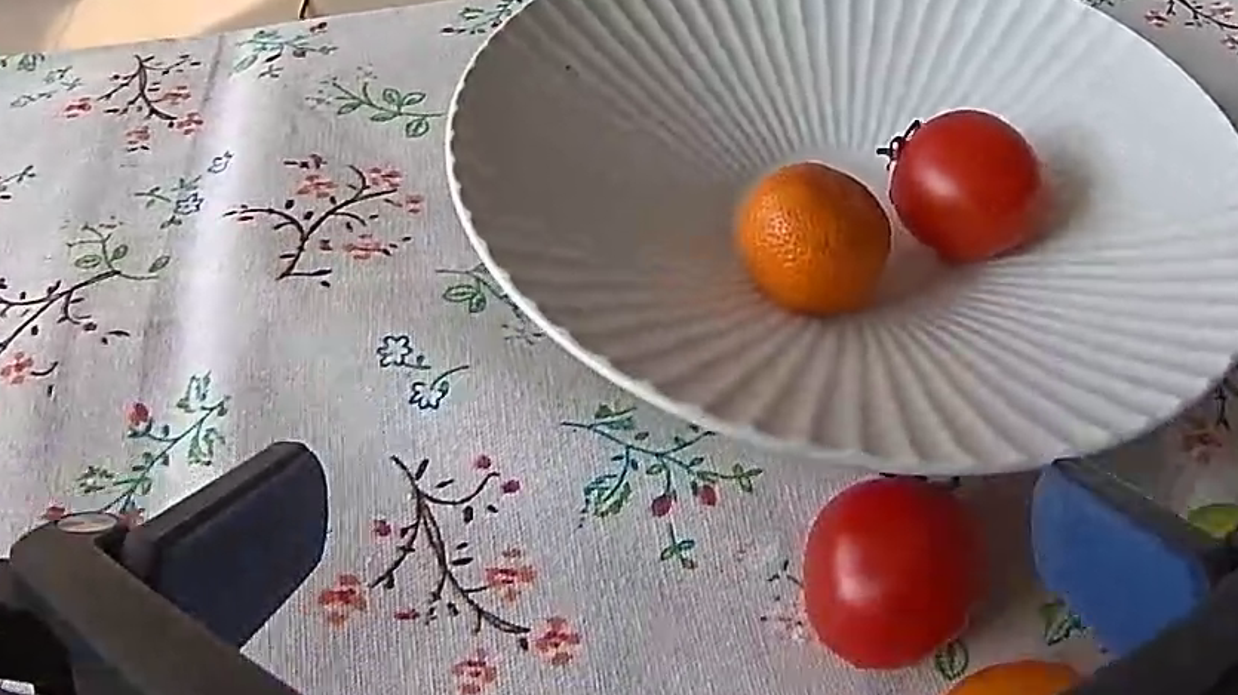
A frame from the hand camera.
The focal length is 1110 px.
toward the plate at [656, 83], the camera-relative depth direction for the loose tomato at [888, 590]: farther
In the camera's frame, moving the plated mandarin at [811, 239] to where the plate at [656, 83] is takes 3.7 cm to the left, 4.2 cm up and 6.0 cm forward.
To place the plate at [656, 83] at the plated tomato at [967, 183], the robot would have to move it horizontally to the right in the image.
